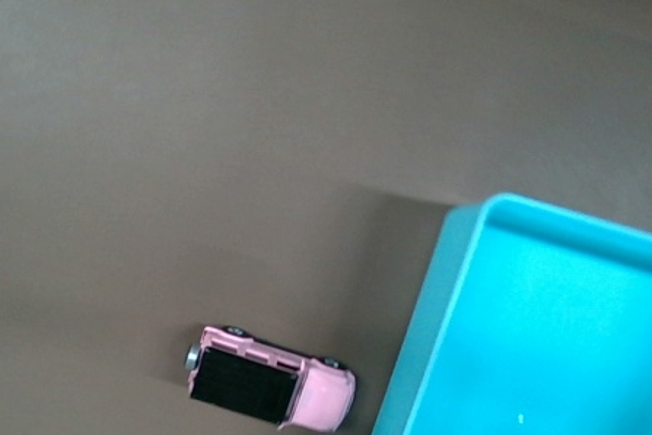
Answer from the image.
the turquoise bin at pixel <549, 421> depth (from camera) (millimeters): 452
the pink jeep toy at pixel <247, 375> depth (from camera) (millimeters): 411
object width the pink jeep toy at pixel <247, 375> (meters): 0.05
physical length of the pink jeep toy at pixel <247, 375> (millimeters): 129
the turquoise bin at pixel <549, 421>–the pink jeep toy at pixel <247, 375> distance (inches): 10
